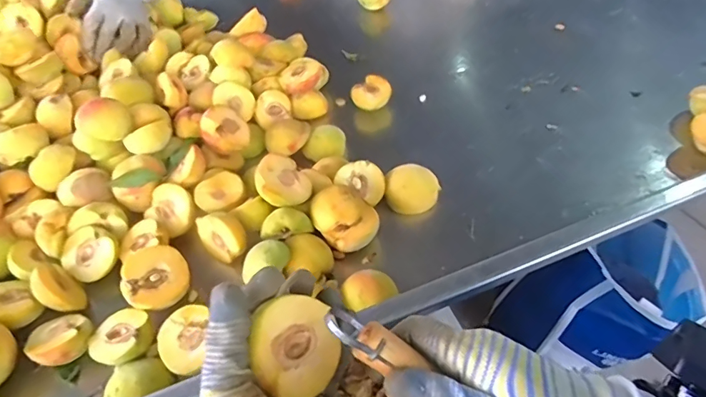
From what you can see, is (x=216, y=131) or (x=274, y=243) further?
(x=216, y=131)

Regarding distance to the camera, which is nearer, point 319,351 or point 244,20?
point 319,351

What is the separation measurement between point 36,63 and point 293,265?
0.480 m

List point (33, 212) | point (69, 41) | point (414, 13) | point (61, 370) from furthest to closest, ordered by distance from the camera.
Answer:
point (414, 13), point (69, 41), point (33, 212), point (61, 370)

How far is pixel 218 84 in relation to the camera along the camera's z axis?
64.7 centimetres

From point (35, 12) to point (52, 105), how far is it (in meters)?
0.189

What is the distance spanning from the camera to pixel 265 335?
0.280 metres

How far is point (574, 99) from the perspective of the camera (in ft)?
2.227

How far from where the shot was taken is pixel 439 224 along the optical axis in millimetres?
602

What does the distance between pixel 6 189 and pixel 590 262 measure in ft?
2.371

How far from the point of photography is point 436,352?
0.278m

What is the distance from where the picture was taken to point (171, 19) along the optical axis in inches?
33.94

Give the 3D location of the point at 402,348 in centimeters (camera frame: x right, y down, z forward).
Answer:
(2.9, 8.8, 27.8)

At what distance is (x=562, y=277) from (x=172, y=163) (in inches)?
21.54

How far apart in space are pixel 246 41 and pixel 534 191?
48.7cm

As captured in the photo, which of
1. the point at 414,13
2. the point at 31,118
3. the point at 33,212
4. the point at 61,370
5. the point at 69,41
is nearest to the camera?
the point at 61,370

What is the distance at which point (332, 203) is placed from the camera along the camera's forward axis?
502 mm

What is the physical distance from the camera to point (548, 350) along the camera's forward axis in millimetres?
712

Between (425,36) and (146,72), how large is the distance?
0.895 metres

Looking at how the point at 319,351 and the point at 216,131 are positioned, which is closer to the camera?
the point at 319,351

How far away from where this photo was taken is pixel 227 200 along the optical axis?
550 millimetres

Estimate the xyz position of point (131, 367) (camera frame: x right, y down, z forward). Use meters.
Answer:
(-0.198, 0.151, 0.423)

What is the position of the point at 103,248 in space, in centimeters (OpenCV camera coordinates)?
(-27.3, 5.5, 51.7)
